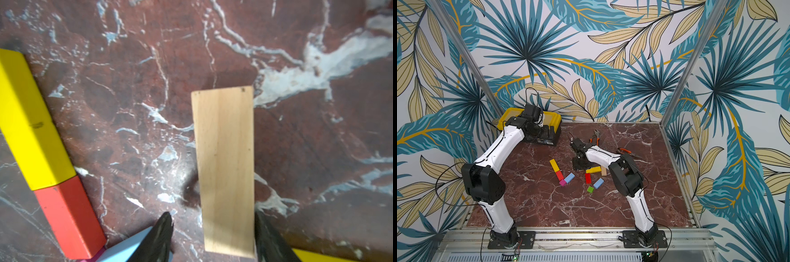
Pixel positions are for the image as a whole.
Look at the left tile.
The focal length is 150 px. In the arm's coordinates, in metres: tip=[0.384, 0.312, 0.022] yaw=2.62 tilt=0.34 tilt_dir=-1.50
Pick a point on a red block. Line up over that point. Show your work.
Red block: pixel (69, 217)
Spot straight below the gripper: (212, 218)
Offset right in the picture ~ -0.109 m
Offset up in the picture ~ -0.013 m
Picture right, in the arm's axes = (cos(yaw), sin(yaw)) = (cos(2.62), sin(2.62)) = (-0.867, 0.498)
Picture up, in the arm's axes = (-sin(yaw), cos(yaw)) = (-0.498, -0.867)
Move = offset right * picture right + offset up * picture up = -0.109 * (-0.867, 0.498) + (-0.013) * (-0.498, -0.867) = (0.101, -0.043) m
Goal = tip + move = (0.384, 0.312) + (0.101, -0.043) = (0.485, 0.269) m
Length of the move = sqrt(0.101**2 + (-0.043)**2) = 0.110 m
Already lined up (within 0.02 m)? 0.110 >= 0.02, so no
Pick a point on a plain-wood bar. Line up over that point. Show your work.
Plain-wood bar: pixel (225, 164)
Spot straight below the gripper: (212, 218)
Offset right in the picture ~ 0.008 m
Offset up in the picture ~ 0.038 m
Picture right, in the arm's axes = (cos(yaw), sin(yaw)) = (cos(2.62), sin(2.62)) = (-0.867, 0.498)
Picture up, in the arm's axes = (-sin(yaw), cos(yaw)) = (-0.498, -0.867)
Move = offset right * picture right + offset up * picture up = 0.008 * (-0.867, 0.498) + 0.038 * (-0.498, -0.867) = (-0.026, -0.029) m
Goal = tip + move = (0.384, 0.312) + (-0.026, -0.029) = (0.358, 0.283) m
Length of the move = sqrt((-0.026)**2 + (-0.029)**2) = 0.039 m
Already lined up (within 0.02 m)? 0.039 >= 0.02, so no
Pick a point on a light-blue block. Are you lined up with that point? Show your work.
Light-blue block: pixel (120, 252)
Spot straight below the gripper: (212, 218)
Offset right in the picture ~ -0.068 m
Offset up in the picture ~ -0.034 m
Picture right, in the arm's axes = (cos(yaw), sin(yaw)) = (cos(2.62), sin(2.62)) = (-0.867, 0.498)
Picture up, in the arm's axes = (-sin(yaw), cos(yaw)) = (-0.498, -0.867)
Move = offset right * picture right + offset up * picture up = -0.068 * (-0.867, 0.498) + (-0.034) * (-0.498, -0.867) = (0.076, -0.004) m
Goal = tip + move = (0.384, 0.312) + (0.076, -0.004) = (0.460, 0.308) m
Length of the move = sqrt(0.076**2 + (-0.004)**2) = 0.076 m
Lined up (within 0.02 m)? 0.076 >= 0.02, so no
